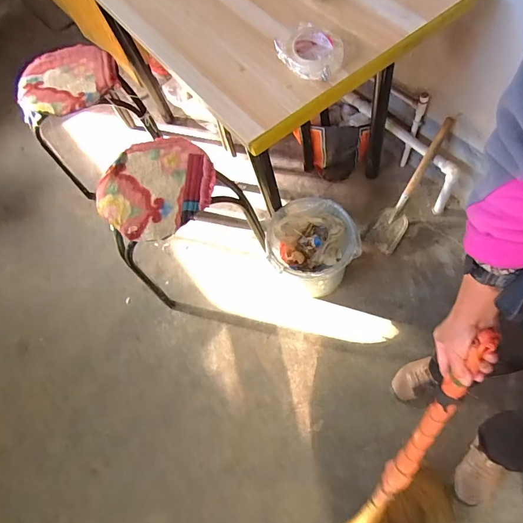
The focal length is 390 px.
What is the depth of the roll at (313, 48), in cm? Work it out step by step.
Edge pixels: (275, 48), (344, 48)
True size ≈ 13.0 cm
Size in the image = 344 − 275 = 69 px
Distance = focal length × true size ÷ size in the image = 390 × 13.0 ÷ 69 = 73.5 cm
